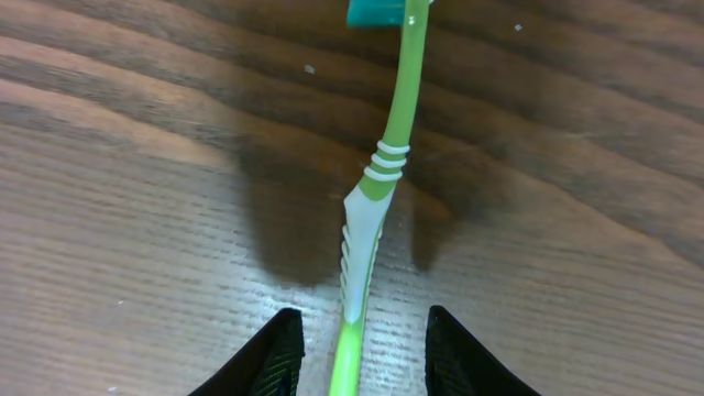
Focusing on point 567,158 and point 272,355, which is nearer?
point 272,355

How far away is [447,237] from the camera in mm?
103

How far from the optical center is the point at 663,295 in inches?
4.26

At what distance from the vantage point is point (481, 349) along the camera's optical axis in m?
0.069

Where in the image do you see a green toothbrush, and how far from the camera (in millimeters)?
(378, 188), 91 millimeters

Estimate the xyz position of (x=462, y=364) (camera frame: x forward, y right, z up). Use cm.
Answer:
(6.4, 1.9, -3.0)

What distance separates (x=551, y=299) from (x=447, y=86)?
0.238ft

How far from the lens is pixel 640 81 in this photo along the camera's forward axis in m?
0.089

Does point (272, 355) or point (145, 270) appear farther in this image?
point (145, 270)

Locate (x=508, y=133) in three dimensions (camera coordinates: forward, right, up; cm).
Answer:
(9.3, 4.0, 1.7)

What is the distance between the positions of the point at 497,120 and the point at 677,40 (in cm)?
4.5

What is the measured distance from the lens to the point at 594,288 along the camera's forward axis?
10.8 cm

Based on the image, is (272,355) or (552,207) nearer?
(272,355)

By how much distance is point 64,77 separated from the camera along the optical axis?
90mm

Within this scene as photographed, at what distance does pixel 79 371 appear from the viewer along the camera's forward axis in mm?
120

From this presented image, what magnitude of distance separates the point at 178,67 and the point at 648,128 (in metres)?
0.122

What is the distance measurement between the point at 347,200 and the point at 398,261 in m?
0.025

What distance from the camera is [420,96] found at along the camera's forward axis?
0.091 meters
